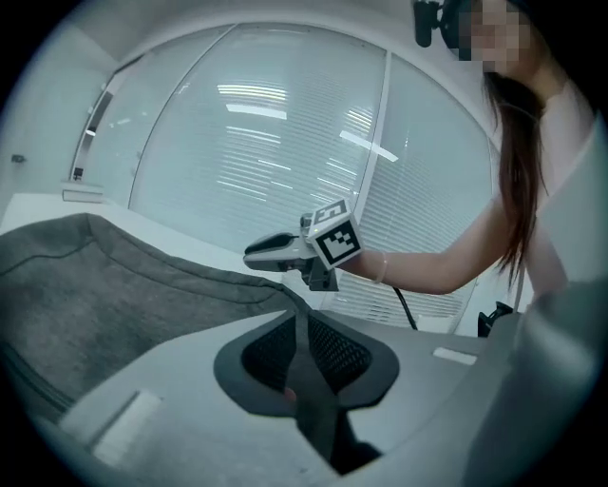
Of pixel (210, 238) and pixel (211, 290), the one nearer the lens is pixel (211, 290).
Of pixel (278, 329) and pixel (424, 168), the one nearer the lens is pixel (278, 329).
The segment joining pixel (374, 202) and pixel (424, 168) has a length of 36.7 centimeters.
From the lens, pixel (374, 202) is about 54.5 centimeters away.
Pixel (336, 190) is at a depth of 53.5 centimeters.
